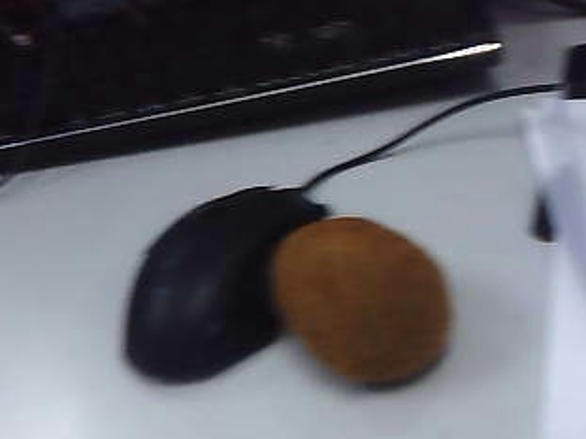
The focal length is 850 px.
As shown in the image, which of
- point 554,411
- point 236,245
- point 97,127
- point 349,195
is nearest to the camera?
point 554,411

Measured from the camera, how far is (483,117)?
1.539 feet

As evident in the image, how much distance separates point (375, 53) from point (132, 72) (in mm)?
148

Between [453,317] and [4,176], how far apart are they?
1.053 feet

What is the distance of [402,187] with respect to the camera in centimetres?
42.6

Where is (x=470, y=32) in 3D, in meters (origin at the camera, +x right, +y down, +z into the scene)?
(0.099, -0.104, 0.477)

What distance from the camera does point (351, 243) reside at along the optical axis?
0.993ft

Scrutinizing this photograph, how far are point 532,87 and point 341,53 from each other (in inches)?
4.31

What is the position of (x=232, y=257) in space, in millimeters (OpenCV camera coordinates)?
(-24, 15, 345)

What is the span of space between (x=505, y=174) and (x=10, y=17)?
15.69 inches

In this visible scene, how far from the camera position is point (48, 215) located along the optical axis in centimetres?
47.9

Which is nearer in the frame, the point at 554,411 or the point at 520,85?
the point at 554,411

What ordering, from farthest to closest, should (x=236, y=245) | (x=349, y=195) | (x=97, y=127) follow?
(x=97, y=127) → (x=349, y=195) → (x=236, y=245)

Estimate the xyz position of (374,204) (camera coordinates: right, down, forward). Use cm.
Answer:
(4.0, -0.7, 41.8)

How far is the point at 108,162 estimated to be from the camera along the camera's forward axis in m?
0.519

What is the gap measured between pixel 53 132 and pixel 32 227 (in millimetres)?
66

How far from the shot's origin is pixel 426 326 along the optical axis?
29.6 cm

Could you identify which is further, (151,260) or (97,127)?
(97,127)

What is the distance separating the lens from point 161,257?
35.4cm

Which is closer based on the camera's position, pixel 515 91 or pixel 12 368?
pixel 12 368

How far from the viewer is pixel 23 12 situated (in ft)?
2.136

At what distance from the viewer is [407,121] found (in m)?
0.483

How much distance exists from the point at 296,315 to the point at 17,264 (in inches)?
7.50
